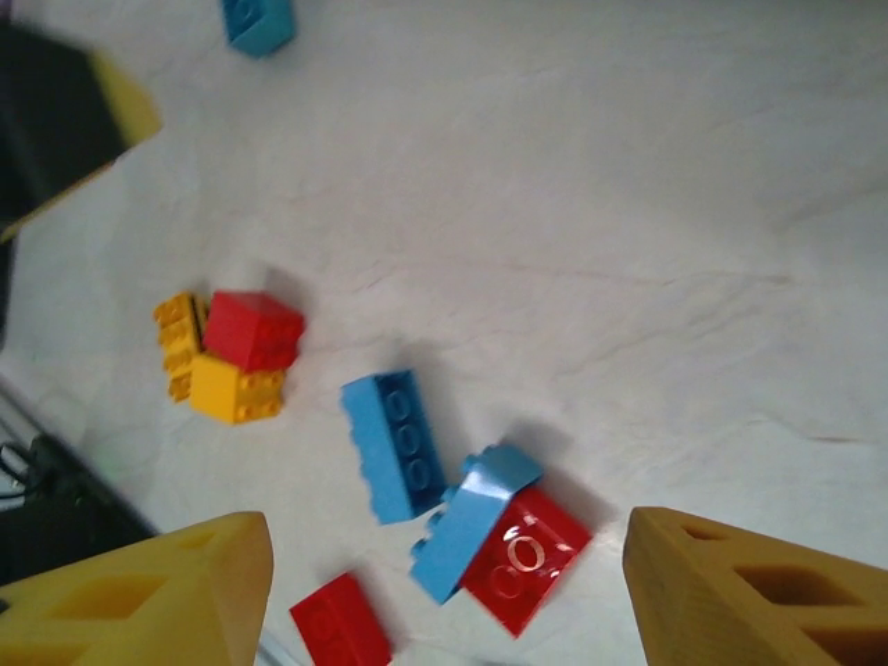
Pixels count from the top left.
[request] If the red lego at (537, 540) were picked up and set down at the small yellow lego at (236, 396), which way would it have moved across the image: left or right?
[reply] Left
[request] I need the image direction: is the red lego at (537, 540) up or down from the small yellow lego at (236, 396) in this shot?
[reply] Down
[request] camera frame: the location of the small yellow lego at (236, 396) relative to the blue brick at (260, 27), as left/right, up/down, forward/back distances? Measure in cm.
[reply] 1.3cm left / 19.2cm down / 0.4cm forward
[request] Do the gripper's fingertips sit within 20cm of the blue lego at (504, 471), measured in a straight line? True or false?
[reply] True
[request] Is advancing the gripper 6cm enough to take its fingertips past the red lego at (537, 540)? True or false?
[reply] False
